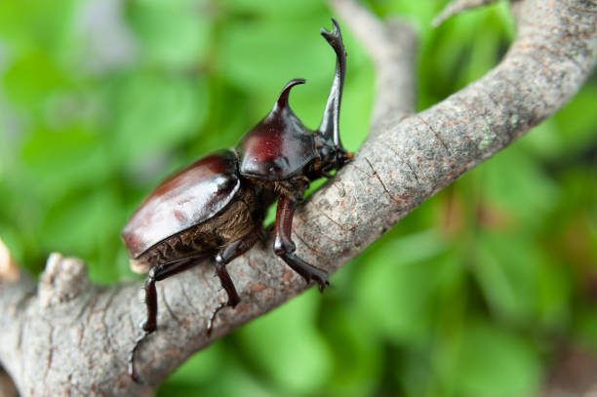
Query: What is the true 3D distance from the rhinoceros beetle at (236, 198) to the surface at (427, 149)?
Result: 1.4 inches.
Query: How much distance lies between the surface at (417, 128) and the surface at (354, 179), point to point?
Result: 0.5 inches.
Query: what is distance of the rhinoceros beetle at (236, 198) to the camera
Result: 4.8 inches.
